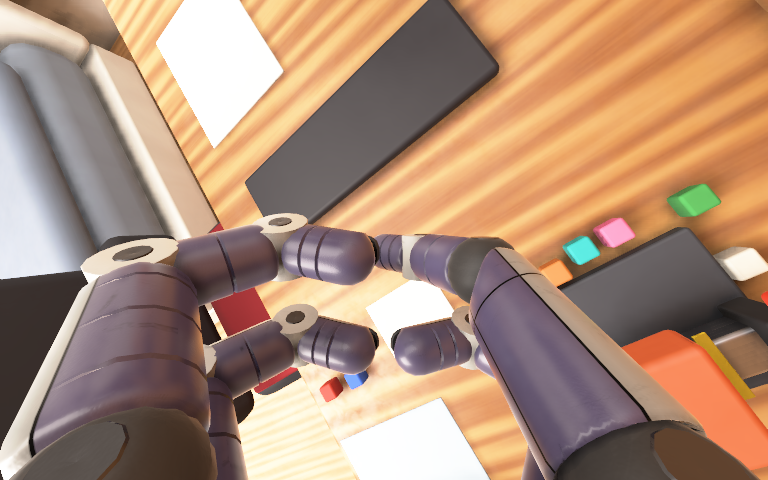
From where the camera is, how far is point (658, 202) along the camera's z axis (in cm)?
33.8

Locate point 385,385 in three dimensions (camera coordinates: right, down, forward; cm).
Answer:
(0.3, 24.8, 47.7)

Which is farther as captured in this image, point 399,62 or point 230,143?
point 230,143

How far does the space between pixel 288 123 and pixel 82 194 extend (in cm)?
135.7

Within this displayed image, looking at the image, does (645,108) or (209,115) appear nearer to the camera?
(645,108)

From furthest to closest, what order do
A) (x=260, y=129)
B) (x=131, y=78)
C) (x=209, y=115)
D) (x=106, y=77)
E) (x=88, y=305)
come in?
(x=131, y=78) > (x=106, y=77) > (x=209, y=115) > (x=260, y=129) > (x=88, y=305)

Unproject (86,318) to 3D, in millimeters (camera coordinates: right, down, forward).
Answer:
(-76, 20, 72)

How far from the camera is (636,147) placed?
1.123 ft

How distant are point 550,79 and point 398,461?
2.054 feet

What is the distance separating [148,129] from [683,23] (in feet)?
7.094

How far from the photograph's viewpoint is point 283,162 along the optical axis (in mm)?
499

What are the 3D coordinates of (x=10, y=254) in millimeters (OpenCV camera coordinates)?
(-1557, 60, 1166)

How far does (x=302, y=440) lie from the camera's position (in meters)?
1.511

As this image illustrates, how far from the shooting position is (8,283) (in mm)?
547

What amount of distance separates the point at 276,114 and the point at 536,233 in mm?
491

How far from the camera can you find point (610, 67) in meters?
0.347

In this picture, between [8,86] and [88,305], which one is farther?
[8,86]

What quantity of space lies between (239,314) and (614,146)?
0.904 metres

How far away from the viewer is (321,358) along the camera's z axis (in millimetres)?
148

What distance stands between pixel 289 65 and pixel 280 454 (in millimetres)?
1899

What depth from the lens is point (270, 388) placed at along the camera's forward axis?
2.711ft

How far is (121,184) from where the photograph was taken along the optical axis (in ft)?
4.460

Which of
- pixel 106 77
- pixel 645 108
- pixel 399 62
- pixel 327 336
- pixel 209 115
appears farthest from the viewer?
pixel 106 77
